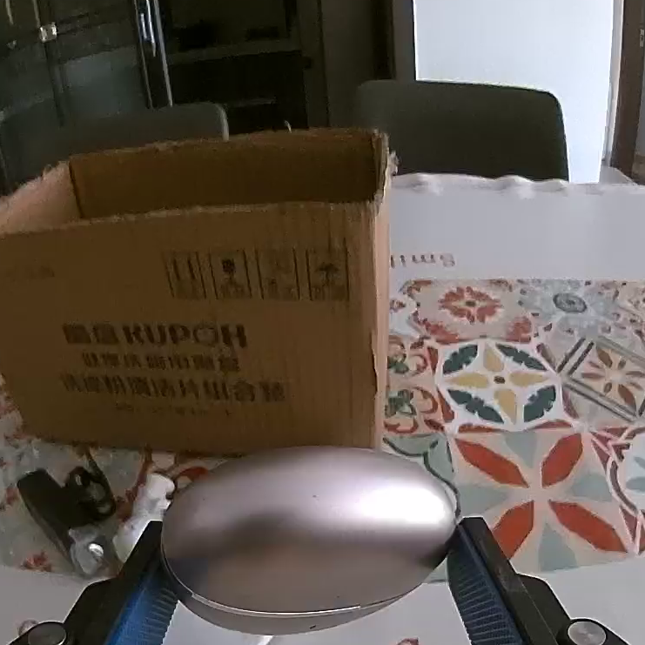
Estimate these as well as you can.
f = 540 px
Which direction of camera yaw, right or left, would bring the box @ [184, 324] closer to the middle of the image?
Left
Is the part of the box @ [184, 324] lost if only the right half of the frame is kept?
Yes
